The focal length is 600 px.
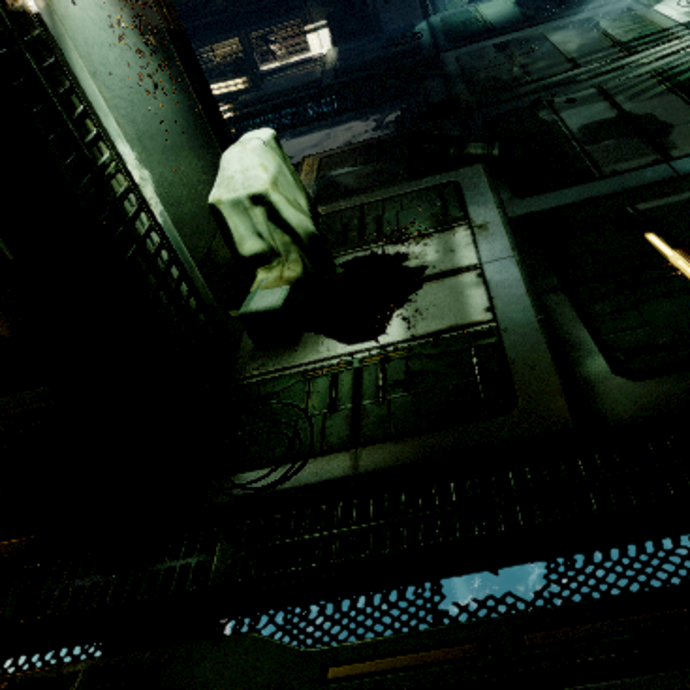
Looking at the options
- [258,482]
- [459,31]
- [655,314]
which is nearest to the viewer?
[258,482]

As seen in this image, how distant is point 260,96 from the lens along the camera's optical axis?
43.8 ft

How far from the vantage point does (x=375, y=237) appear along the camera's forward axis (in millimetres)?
5095

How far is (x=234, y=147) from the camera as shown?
4.55 metres

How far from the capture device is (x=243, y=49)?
15250 millimetres

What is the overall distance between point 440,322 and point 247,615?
209 cm

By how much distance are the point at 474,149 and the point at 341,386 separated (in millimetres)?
4293

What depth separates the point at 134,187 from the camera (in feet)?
12.9

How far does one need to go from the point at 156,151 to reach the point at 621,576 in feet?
12.6

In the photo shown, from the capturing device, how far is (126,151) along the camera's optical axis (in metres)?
3.89

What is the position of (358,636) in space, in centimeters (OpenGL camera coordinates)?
(7, -122, -242)

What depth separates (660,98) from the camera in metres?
7.15

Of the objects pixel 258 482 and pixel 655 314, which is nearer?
pixel 258 482

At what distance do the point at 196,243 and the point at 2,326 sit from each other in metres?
1.39

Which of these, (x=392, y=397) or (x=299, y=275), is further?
(x=299, y=275)

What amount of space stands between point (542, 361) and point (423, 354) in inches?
28.6

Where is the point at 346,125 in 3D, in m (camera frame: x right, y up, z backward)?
(0.15, 4.11, -11.98)

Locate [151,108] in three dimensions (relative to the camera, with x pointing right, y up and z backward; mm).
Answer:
(-1260, 1571, -4450)

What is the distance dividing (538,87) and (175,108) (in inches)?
233

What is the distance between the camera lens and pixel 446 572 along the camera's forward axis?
2463 millimetres

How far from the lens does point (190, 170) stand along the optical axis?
4832 millimetres

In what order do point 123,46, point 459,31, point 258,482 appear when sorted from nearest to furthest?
point 258,482, point 123,46, point 459,31

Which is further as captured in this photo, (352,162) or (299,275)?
(352,162)
